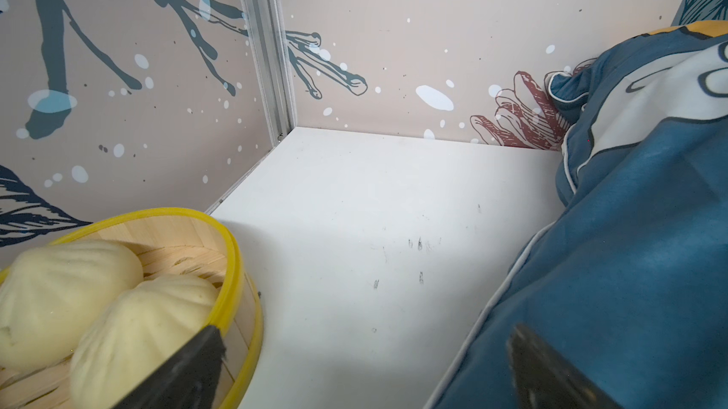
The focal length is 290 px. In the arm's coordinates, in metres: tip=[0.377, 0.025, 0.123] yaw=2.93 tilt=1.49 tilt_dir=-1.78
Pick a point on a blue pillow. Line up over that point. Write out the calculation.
Blue pillow: pixel (664, 256)
Spot straight below the gripper: below the image
Error right in the image ≈ 0.124 m
Error up in the image ≈ 0.030 m
Image right, in the arm's axes = (cos(yaw), sin(yaw)) = (cos(2.93), sin(2.93)) = (-0.978, 0.210)
Image up, in the arm's axes = (-sin(yaw), cos(yaw)) = (-0.210, -0.978)
Move = error right × image right + error up × image up = 0.124 × (-0.978, 0.210) + 0.030 × (-0.210, -0.978) = (-0.128, -0.003) m
Goal = tip + move = (0.377, 0.025) + (-0.128, -0.003) = (0.249, 0.022) m
Distance to move = √((-0.128)² + (-0.003)²) = 0.128 m
Already lined up (within 0.02 m)? 0.128 ≥ 0.02, so no
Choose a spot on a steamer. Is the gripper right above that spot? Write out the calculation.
Steamer: pixel (168, 212)
Spot straight below the gripper: below the image
Error right in the image ≈ -0.159 m
Error up in the image ≈ 0.127 m
Image right, in the arm's axes = (cos(yaw), sin(yaw)) = (cos(2.93), sin(2.93)) = (-0.978, 0.210)
Image up, in the arm's axes = (-sin(yaw), cos(yaw)) = (-0.210, -0.978)
Move = error right × image right + error up × image up = -0.159 × (-0.978, 0.210) + 0.127 × (-0.210, -0.978) = (0.129, -0.158) m
Goal = tip + move = (0.377, 0.025) + (0.129, -0.158) = (0.506, -0.133) m
Distance to move = √(0.129² + (-0.158)²) = 0.204 m
Lined up (within 0.02 m)? 0.204 ≥ 0.02, so no
